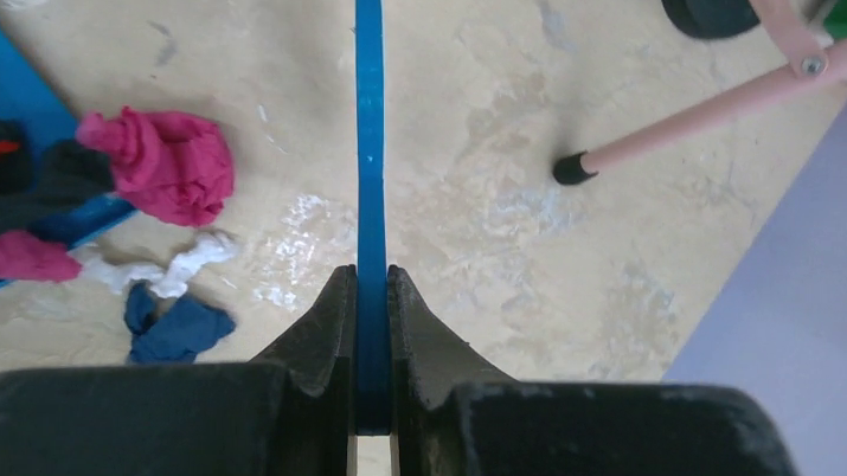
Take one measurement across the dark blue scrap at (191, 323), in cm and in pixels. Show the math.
Physical size ≈ 5.7 cm
Opposite edges: (126, 323), (233, 323)
Size in the image = 233 - 126 = 107 px
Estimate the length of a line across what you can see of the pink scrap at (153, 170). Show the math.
Physical size ≈ 4.7 cm
Opposite edges: (150, 213), (159, 111)
Size in the image = sqrt((159 - 150)^2 + (213 - 111)^2) = 102 px
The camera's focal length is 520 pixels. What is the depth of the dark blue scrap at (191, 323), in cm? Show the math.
Distance from the camera = focal length * physical size / size in the image = 520 * 5.7 / 107 = 27.7 cm
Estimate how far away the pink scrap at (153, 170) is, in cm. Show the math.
Distance from the camera = focal length * physical size / size in the image = 520 * 4.7 / 102 = 24.0 cm
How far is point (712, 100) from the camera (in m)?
0.24
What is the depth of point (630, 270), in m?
0.40
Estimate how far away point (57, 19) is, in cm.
22.4
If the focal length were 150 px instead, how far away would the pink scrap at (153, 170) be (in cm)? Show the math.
Distance from the camera = focal length * physical size / size in the image = 150 * 4.7 / 102 = 6.9 cm
